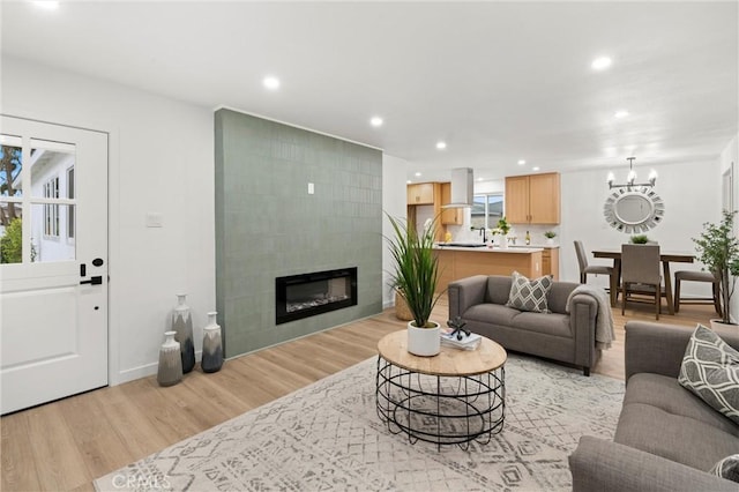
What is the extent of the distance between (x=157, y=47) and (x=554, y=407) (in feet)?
12.2

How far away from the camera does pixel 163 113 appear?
3131mm

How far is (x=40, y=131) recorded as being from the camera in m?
2.55

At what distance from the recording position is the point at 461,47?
89.9 inches

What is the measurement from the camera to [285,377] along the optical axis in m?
3.05

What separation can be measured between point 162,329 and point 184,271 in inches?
21.6

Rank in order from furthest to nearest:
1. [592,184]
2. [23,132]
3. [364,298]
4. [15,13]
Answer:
[592,184]
[364,298]
[23,132]
[15,13]

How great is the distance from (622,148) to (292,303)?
5148 millimetres

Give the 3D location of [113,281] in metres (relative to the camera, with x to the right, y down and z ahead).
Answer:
(-2.14, 0.29, 2.89)

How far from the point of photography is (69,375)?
2691mm

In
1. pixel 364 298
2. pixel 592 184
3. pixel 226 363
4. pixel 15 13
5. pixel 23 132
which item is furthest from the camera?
pixel 592 184

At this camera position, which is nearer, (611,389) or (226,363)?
(611,389)

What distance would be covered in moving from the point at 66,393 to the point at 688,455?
3.81 m

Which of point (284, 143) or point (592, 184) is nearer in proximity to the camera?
point (284, 143)

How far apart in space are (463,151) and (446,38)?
3276mm

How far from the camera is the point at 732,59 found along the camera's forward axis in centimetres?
245

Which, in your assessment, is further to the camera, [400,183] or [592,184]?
[592,184]

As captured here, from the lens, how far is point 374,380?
2.94 metres

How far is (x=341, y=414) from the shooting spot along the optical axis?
2.42m

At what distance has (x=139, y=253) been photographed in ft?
9.89

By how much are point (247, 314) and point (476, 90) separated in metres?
3.07

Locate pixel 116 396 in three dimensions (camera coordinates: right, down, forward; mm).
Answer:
(-1976, 1175, 2691)

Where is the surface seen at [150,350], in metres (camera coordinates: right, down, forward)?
(-1.95, 0.93, 3.08)
